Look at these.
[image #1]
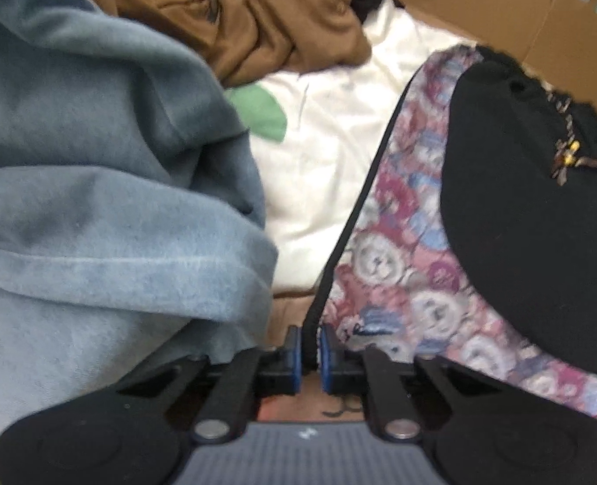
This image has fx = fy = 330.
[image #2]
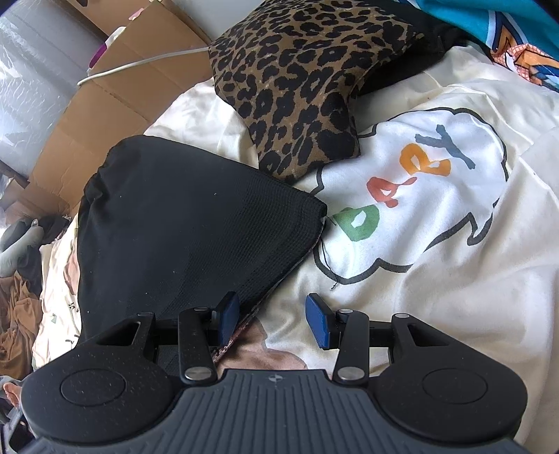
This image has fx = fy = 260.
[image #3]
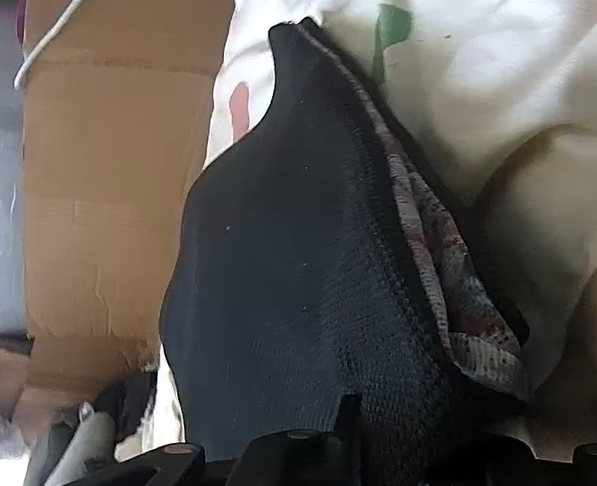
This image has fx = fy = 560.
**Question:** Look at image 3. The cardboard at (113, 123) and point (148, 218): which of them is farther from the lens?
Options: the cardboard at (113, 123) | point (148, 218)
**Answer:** point (148, 218)

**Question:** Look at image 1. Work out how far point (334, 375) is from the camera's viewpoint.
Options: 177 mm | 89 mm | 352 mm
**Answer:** 89 mm

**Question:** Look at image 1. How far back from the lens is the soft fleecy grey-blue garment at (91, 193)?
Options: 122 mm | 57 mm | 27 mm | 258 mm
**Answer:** 122 mm

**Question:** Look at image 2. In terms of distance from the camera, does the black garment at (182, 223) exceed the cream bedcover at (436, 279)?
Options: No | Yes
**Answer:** Yes

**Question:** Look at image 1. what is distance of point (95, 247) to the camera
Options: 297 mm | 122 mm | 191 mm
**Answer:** 122 mm

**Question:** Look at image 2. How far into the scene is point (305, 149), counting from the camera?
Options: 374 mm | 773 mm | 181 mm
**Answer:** 181 mm

